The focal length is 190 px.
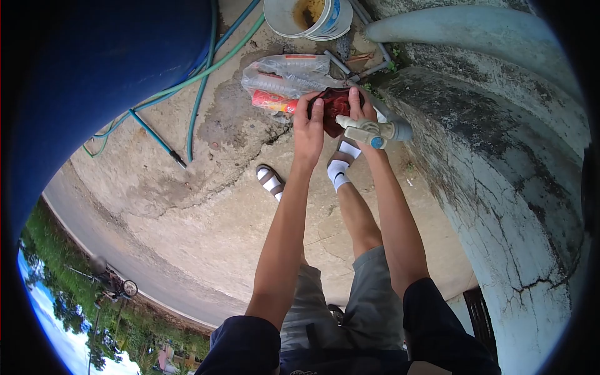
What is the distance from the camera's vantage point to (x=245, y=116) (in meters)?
0.80

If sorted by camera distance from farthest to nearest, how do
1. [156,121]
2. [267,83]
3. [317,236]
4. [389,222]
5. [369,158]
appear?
1. [317,236]
2. [156,121]
3. [267,83]
4. [369,158]
5. [389,222]

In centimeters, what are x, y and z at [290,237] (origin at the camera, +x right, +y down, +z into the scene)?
(-2.1, 7.4, 30.3)

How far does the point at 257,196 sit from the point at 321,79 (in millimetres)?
695

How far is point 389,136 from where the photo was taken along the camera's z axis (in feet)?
0.88

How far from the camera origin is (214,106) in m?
0.76

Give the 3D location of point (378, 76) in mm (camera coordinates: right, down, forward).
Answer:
(309, -475, 649)

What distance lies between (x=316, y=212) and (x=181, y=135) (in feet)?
2.88

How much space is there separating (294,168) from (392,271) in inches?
9.93

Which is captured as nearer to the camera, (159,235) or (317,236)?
(317,236)

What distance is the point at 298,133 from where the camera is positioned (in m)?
0.33

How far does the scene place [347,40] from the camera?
1.819 feet

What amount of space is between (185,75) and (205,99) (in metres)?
0.16

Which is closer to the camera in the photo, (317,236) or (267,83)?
(267,83)

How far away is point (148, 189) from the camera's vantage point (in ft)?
3.63

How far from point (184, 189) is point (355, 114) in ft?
3.85

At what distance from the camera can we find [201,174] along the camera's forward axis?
1007mm

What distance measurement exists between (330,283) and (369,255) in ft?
4.92

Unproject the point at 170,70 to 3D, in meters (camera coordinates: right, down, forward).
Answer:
(-0.436, -0.396, 0.416)

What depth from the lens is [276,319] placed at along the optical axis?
0.818 feet

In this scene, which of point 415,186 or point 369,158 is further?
point 415,186

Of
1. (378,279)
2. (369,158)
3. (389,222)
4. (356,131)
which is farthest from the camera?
(378,279)

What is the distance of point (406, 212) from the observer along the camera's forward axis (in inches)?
11.88
